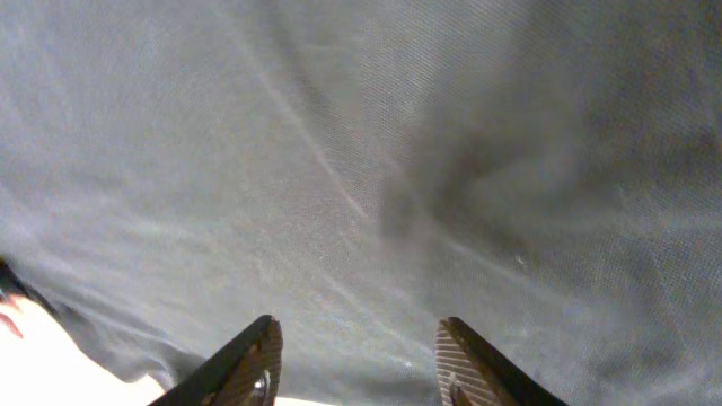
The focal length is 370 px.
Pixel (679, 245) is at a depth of 9.9 cm.
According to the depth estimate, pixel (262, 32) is 11.7 cm from the camera.
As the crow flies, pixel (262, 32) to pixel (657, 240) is 13.2 cm.
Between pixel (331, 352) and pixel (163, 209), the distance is 13.0 cm.
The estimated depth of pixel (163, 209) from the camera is 21.1 cm.
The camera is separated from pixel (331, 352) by 22.2 cm.
